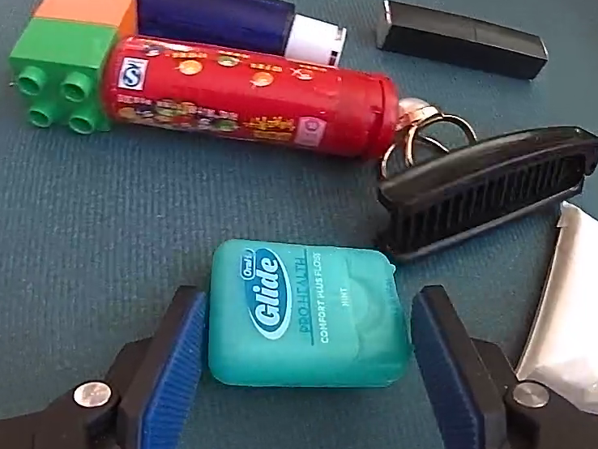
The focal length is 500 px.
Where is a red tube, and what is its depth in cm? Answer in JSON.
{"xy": [242, 104], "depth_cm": 14.3}
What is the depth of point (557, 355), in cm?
12.8
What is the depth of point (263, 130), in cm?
14.9
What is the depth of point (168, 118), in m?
0.146
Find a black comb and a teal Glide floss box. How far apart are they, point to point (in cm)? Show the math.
Black comb: at (484, 190), depth: about 14.7 cm
Teal Glide floss box: at (306, 314), depth: about 11.6 cm
Gap across the image: about 6.2 cm
Depth gap = 14.7 - 11.6 = 3.1 cm
Total distance = sqrt(gap across the image^2 + depth gap^2) = sqrt(6.2^2 + 3.1^2) = 6.9 cm
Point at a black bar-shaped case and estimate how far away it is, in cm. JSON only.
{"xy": [461, 42], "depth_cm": 20.5}
